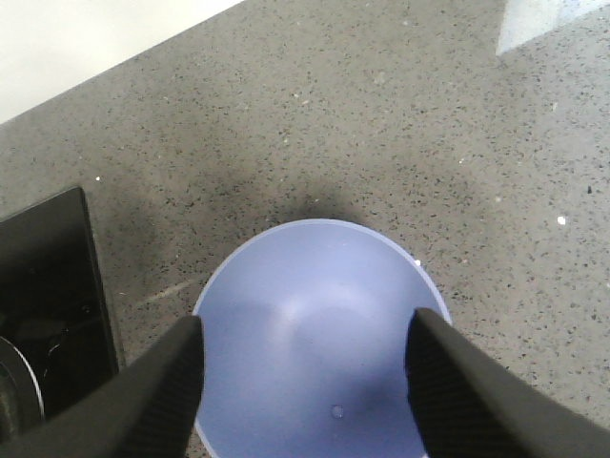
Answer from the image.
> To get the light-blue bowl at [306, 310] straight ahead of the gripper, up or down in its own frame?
You'd move down.
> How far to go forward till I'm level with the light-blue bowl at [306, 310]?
Looks like 18.0 centimetres.
